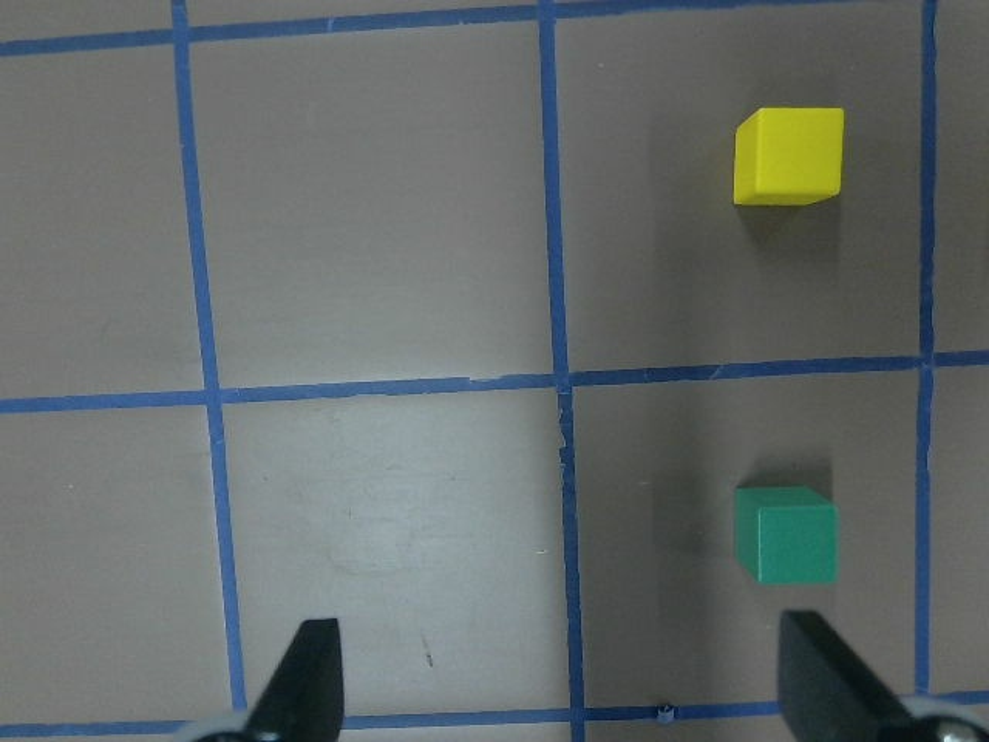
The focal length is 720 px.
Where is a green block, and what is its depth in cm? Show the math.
Pixel: (784, 524)
Edges: (736, 535), (836, 535)
Size in pixels = 836 − 736 = 100 px
True size ≈ 6.1 cm
Distance from the camera = focal length × true size ÷ size in pixels = 720 × 6.1 ÷ 100 = 43.9 cm
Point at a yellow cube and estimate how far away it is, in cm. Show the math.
Pixel: (788, 147)
Edges: (736, 156), (841, 156)
Size in pixels = 841 − 736 = 105 px
True size ≈ 6.0 cm
Distance from the camera = focal length × true size ÷ size in pixels = 720 × 6.0 ÷ 105 = 41.1 cm
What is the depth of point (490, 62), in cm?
46.4
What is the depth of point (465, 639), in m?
0.502
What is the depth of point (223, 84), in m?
0.469
